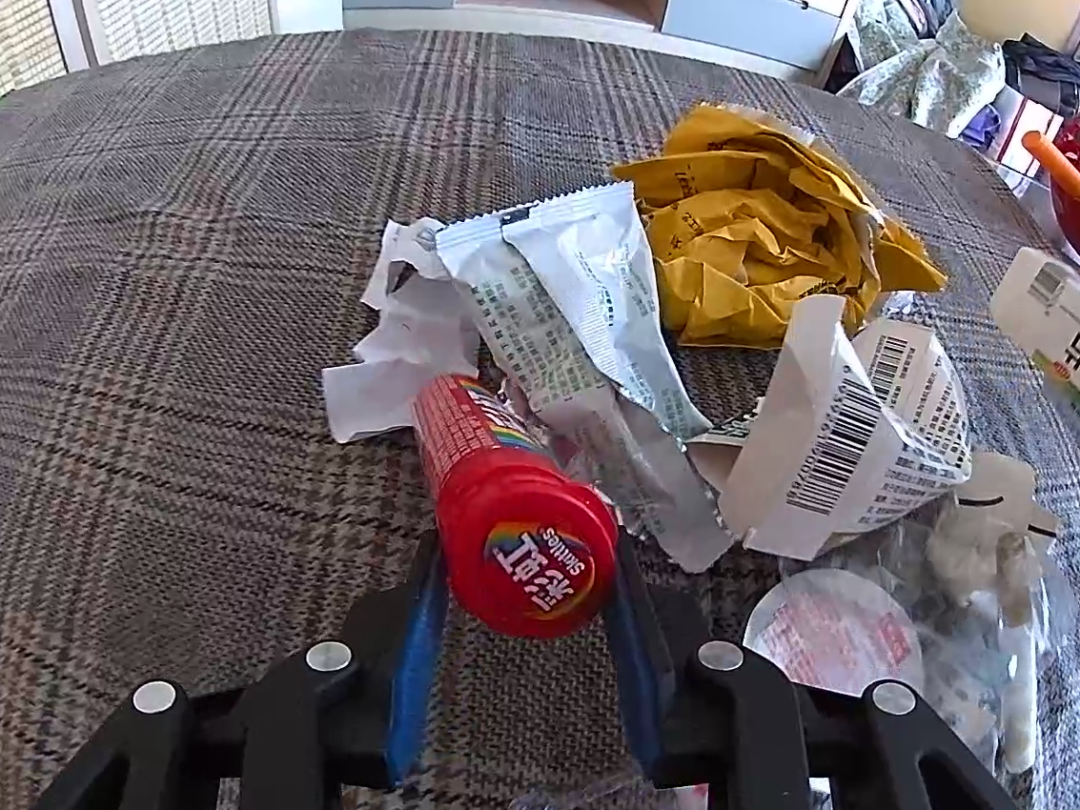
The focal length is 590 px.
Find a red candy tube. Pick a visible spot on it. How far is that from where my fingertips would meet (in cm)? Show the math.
Where the fingertips would meet: pixel (525, 552), depth ≈ 13.1 cm
Red candy tube: pixel (517, 491), depth ≈ 9.7 cm
Ahead = object depth − fingertip depth = 9.7 − 13.1 = -3.4 cm
Right of the fingertips ≈ -0.1 cm
Down from the fingertips ≈ -1.9 cm
Straight-line distance = √(ahead² + right² + down²) = √((-3.4)² + (-0.1)² + (-1.9)²) = 3.9 cm
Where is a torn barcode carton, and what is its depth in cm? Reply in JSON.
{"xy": [841, 433], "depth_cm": 11.8}
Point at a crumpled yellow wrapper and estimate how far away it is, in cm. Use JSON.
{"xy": [764, 232], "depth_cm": 18.7}
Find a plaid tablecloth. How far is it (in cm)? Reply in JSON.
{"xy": [145, 356], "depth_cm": 19.5}
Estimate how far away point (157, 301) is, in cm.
21.0
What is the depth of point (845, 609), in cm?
14.9
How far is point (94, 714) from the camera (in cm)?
12.2
